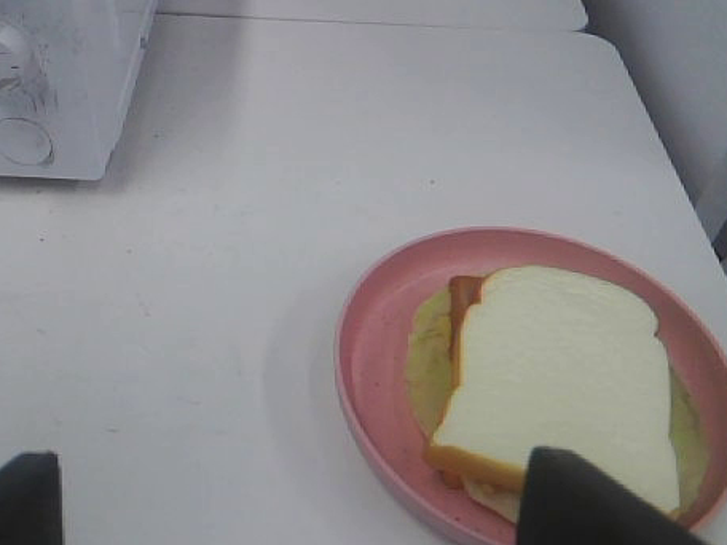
Prompt: quick check: the pink plate seen at (375, 324) left or right of the tool tip
Response: right

Prompt: How far are the tips of the gripper jaws from the round button seen at (21, 139)? I need it in cm. Number only.
Response: 43.2

Prompt: find the forward offset of the pink plate seen at (375, 324) from the fingertips along the tool axis
I need it in cm. Number only.
Response: 31.5

